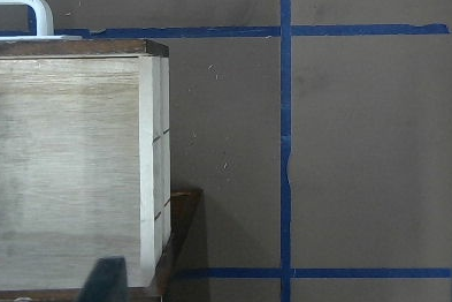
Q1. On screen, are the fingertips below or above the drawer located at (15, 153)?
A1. below

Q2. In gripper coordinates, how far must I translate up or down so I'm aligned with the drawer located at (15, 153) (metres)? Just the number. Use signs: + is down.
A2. 0.026

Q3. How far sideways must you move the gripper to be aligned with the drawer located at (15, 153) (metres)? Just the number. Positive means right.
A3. -0.187

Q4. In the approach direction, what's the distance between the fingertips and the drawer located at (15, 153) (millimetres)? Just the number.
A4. 236

